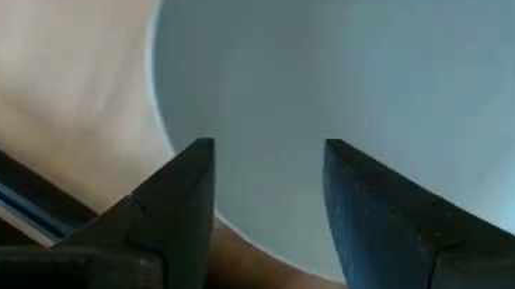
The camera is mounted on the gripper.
<question>Does the TCP fall short of the white plate at x=414, y=35 after 7 centimeters along its heading?</question>
<answer>yes</answer>
<question>How far above or below the gripper's pointing line is the white plate at x=414, y=35 in the wrist camera image?</question>
<answer>0.7 centimeters up</answer>
<question>how far is the white plate at x=414, y=35 off the gripper centerline, left or right?</question>
<answer>6.7 centimeters to the right</answer>
